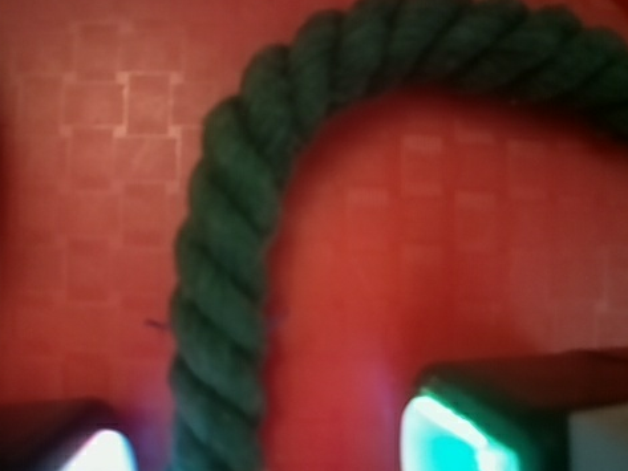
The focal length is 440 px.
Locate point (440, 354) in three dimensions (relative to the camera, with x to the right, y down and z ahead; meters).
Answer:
(0.019, 0.018, 0.067)

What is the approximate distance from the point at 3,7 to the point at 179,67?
0.032 m

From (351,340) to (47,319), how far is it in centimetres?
4.6

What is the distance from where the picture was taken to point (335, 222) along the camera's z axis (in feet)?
0.220

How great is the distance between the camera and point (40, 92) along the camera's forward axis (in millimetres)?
65

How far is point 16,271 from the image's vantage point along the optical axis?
0.061m

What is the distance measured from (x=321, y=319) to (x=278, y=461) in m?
0.022

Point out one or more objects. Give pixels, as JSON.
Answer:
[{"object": "dark green rope", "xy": [222, 305]}]

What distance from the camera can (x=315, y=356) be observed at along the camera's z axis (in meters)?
0.064

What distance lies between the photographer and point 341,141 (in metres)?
0.069

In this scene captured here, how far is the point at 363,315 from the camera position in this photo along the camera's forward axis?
2.58 inches

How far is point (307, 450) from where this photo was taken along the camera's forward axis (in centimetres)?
6.2

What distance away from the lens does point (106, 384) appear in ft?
0.198

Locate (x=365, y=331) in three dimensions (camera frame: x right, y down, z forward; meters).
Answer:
(0.008, 0.014, 0.065)

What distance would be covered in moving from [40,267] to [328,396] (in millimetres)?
47
